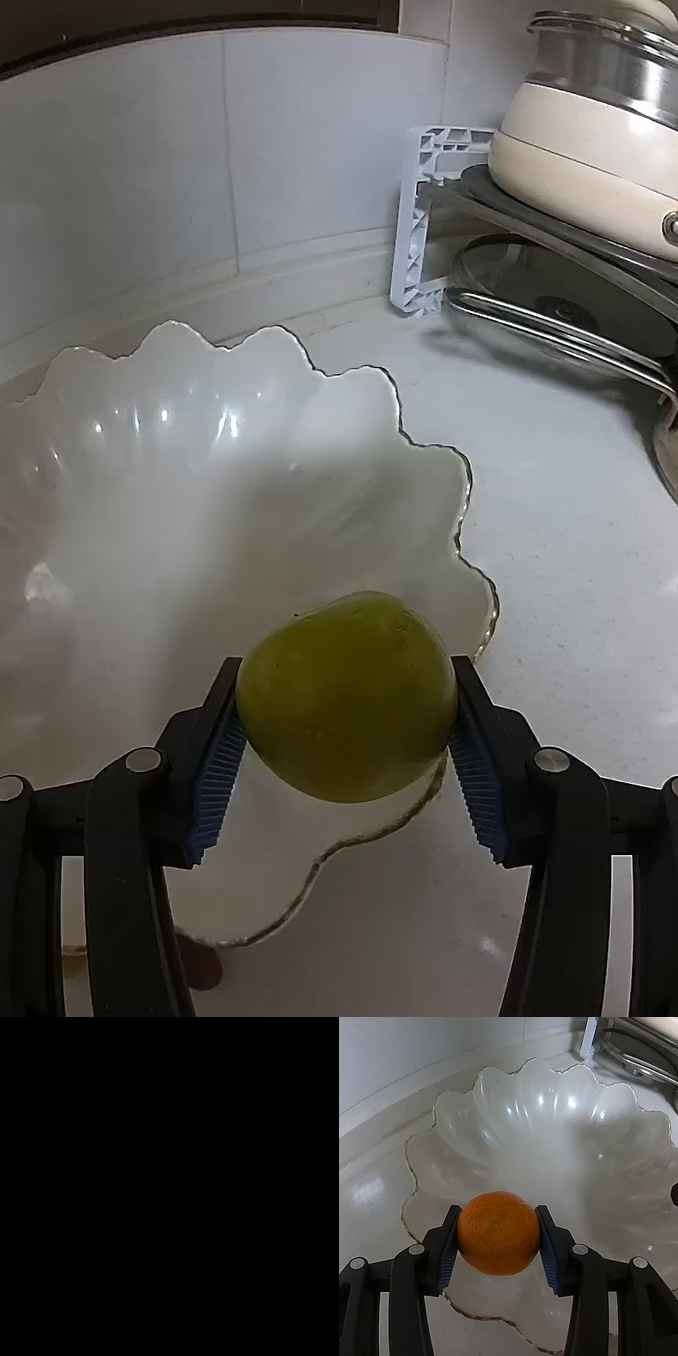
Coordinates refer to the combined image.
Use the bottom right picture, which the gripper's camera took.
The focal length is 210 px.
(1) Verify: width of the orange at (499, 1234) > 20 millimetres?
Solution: yes
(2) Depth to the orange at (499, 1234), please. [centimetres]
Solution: 8.7
